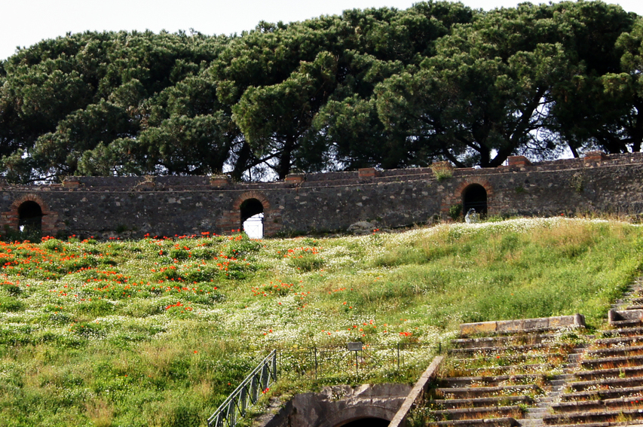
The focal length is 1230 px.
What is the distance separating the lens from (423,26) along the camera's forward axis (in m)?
47.8

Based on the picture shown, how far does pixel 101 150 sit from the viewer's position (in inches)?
1809

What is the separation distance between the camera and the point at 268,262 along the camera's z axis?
33.5 m

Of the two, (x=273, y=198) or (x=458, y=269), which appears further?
(x=273, y=198)

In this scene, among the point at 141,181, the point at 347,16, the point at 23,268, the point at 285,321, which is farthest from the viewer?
the point at 347,16

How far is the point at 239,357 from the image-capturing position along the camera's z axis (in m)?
23.5

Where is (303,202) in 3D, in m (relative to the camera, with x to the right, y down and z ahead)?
(-0.57, -0.35, 38.31)

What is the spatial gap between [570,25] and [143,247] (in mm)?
18061

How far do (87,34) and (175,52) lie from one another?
520 centimetres

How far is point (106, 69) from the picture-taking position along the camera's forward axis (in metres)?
50.1

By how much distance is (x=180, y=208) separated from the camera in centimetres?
3849

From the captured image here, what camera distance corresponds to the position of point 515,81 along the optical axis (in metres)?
41.9

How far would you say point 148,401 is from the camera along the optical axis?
21.6m

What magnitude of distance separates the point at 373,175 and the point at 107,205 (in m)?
8.39

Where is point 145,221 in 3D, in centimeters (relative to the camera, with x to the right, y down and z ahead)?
(-551, 23, 3827)

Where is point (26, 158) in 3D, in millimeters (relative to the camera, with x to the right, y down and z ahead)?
(-11623, -2167, 47971)

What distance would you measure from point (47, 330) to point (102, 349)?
216 centimetres

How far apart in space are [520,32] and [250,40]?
10.9 meters

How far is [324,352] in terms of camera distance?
23492 mm

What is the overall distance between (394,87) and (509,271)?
14.4m

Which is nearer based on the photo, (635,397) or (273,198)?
(635,397)

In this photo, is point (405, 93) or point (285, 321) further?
point (405, 93)

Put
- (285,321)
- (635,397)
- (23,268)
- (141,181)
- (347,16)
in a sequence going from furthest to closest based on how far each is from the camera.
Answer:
1. (347,16)
2. (141,181)
3. (23,268)
4. (285,321)
5. (635,397)
